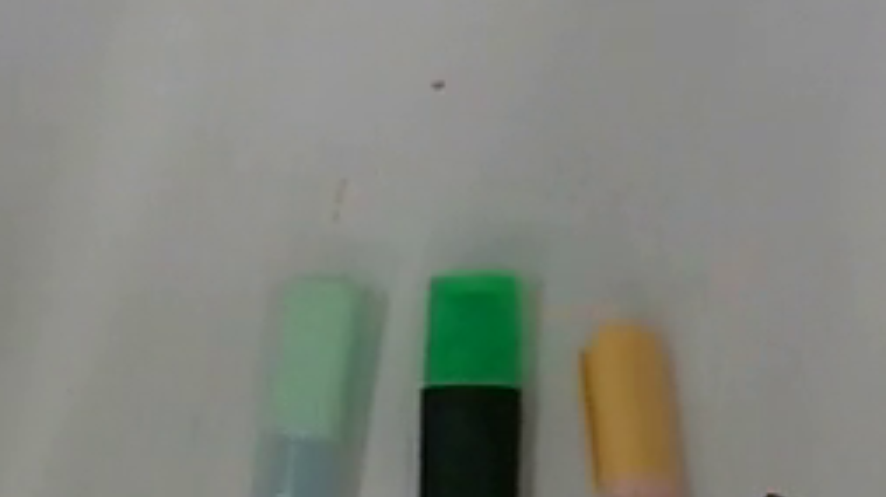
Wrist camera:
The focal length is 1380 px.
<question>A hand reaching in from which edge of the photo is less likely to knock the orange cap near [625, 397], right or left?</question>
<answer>left</answer>
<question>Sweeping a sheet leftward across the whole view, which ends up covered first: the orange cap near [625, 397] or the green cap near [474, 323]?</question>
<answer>the orange cap</answer>
